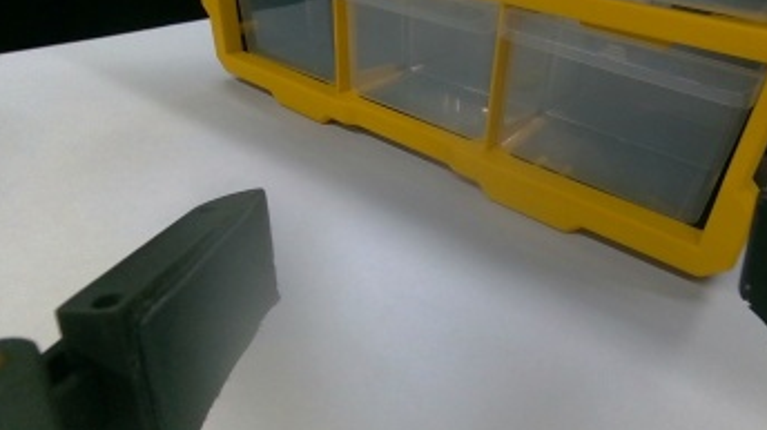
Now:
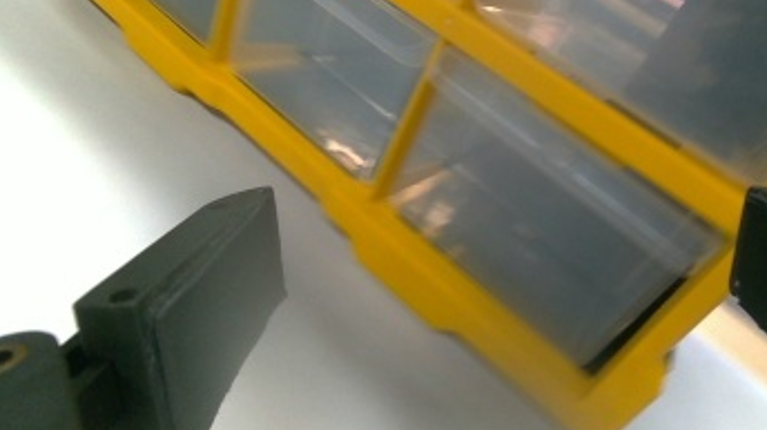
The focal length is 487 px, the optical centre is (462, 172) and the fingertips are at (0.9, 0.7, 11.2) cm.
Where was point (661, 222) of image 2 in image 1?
[714, 77]
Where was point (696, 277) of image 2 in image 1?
[757, 105]
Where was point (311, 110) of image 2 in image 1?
[422, 103]
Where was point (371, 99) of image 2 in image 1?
[463, 84]
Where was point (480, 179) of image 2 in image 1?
[570, 117]
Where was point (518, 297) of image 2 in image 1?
[626, 187]
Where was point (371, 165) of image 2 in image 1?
[479, 126]
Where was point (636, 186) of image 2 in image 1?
[684, 55]
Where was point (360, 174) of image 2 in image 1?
[472, 135]
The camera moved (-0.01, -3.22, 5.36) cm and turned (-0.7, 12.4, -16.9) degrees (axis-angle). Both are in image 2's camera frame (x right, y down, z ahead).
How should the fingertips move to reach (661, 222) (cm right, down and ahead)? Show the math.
Match in image 1: (714, 77)
Lens distortion: small
Without the rotation = (714, 77) rotated by (0.7, -12.4, 16.9) degrees = (609, 136)
Parallax in y = 136 - 222 = -86 px
Pixels from centre = 136 - 172 = -36 px
Depth = (focal length · move down - pixels from centre · move ahead) / parallax = (487 · (-3.22) - (-36) · 5.36) / (-86) = (-1568.14 - (-192.96)) / (-86) = -1375.18 / (-86) = 16.0 cm
Right of the camera = (x - centre x) · depth / focal length = (661 - 462) · 16.0 / 487 = 6.5 cm
Down from the camera = (y - centre y) · depth / focal length = (222 - 172) · 16.0 / 487 = 1.6 cm
From the fingertips = (right, down, depth) - fingertips = (6.5, 1.6, 16.0) - (0.9, 0.7, 11.2) = (5.6, 0.9, 4.8) cm
Between the fingers? no
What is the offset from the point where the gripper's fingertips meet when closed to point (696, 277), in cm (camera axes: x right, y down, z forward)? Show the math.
Match in image 1: (757, 105)
Lens distortion: small
Without the rotation = (757, 105) rotated by (0.7, -12.4, 16.9) degrees = (636, 171)
Parallax in y = 171 - 277 = -106 px
Pixels from centre = 171 - 172 = -1 px
Depth = (focal length · move down - pixels from centre · move ahead) / parallax = (487 · (-3.22) - (-1) · 5.36) / (-106) = (-1568.14 - (-5.36)) / (-106) = -1562.78 / (-106) = 14.7 cm
Right of the camera = (x - centre x) · depth / focal length = (696 - 462) · 14.7 / 487 = 7.1 cm
Down from the camera = (y - centre y) · depth / focal length = (277 - 172) · 14.7 / 487 = 3.2 cm
From the fingertips = (right, down, depth) - fingertips = (7.1, 3.2, 14.7) - (0.9, 0.7, 11.2) = (6.2, 2.5, 3.5) cm
Between the fingers? no
